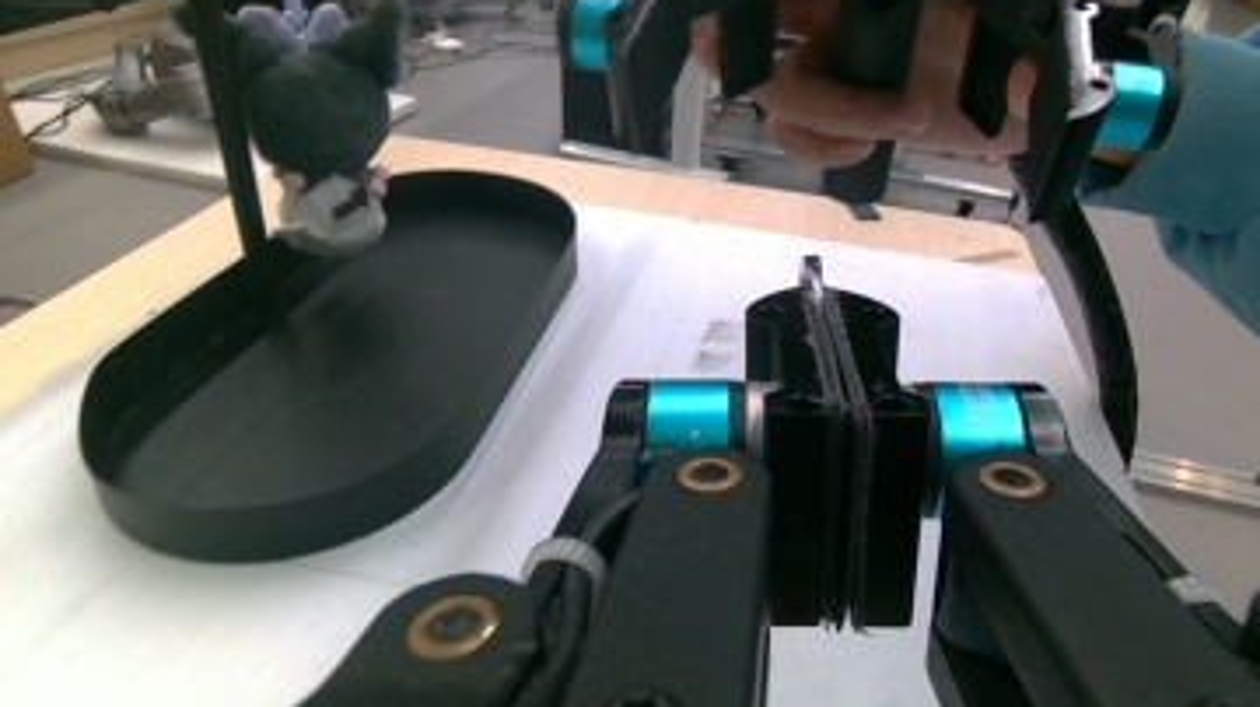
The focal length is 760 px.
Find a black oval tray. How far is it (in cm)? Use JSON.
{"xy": [285, 414], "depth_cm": 34.3}
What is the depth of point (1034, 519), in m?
0.063
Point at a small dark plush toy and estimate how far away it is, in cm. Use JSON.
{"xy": [316, 75], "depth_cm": 35.1}
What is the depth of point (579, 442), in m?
0.350
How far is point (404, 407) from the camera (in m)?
0.356
